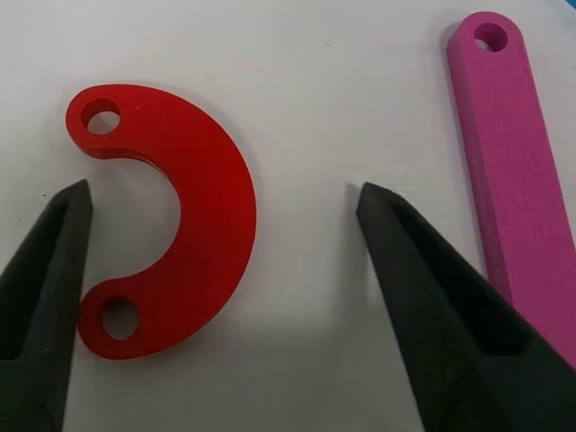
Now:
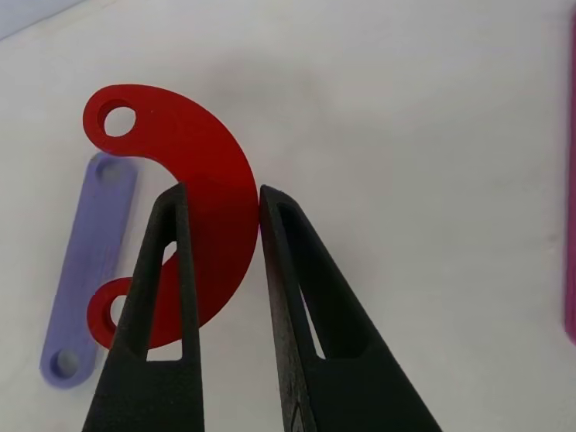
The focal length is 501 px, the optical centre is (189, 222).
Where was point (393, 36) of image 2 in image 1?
[220, 96]
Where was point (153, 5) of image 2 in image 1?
out of view
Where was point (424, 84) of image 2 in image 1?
[271, 158]
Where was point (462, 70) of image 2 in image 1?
[319, 133]
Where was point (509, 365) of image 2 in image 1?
out of view
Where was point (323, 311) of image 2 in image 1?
on the gripper
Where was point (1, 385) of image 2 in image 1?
out of view
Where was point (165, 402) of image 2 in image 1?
on the gripper
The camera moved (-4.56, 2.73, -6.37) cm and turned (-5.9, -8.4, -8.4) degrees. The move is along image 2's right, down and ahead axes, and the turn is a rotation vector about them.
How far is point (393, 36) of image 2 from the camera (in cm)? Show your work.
Same point in image 1: (220, 96)
Lens distortion: small
With the camera's turn undone = (220, 96) rotated by (5.9, 8.4, 8.4) degrees = (320, 48)
Shift in x = 320 − 393 = -73 px
Pixels from centre = 320 − 189 = 131 px
Depth = (focal length × move right − pixels from centre × move ahead) ÷ shift = (501 × (-4.56) − 131 × (-6.37)) ÷ (-73) = (-2284.56 − (-834.47)) ÷ (-73) = -1450.09 ÷ (-73) = 19.9 cm
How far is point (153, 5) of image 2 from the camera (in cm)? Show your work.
Same point in image 1: out of view, so can't triangulate
Depth ≈ 20.9 cm
